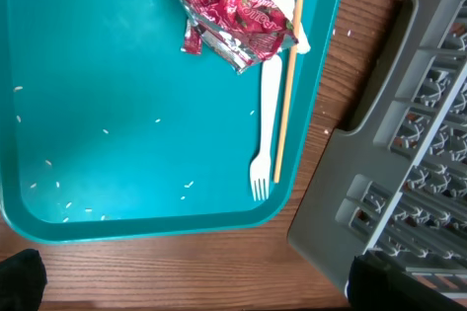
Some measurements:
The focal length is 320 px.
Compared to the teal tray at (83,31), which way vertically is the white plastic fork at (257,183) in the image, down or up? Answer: down
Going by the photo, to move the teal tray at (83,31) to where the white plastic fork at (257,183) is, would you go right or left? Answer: right
